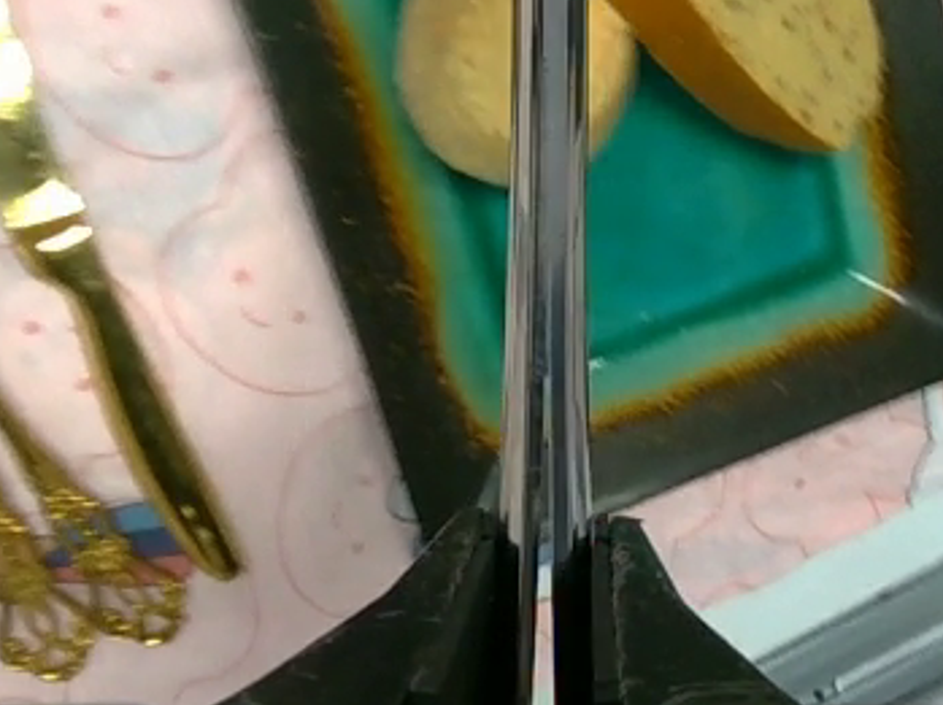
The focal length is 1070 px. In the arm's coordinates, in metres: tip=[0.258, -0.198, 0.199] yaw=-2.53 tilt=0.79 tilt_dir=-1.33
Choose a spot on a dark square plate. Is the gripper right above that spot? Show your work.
Dark square plate: pixel (779, 290)
Where the gripper would land: (373, 392)
Gap right in the picture ≈ 0.133 m
Gap up in the picture ≈ 0.028 m
Picture right, in the arm's axes = (cos(yaw), sin(yaw)) = (cos(-2.53), sin(-2.53)) = (-0.819, -0.574)
Picture up, in the arm's axes = (-sin(yaw), cos(yaw)) = (0.574, -0.819)
Move = gap right * picture right + gap up * picture up = 0.133 * (-0.819, -0.574) + 0.028 * (0.574, -0.819) = (-0.093, -0.099) m
Target = tip + move = (0.258, -0.198) + (-0.093, -0.099) = (0.165, -0.297) m
Distance to move = sqrt((-0.093)^2 + (-0.099)^2) = 0.136 m
Lined up (within 0.02 m)? 0.136 >= 0.02, so no
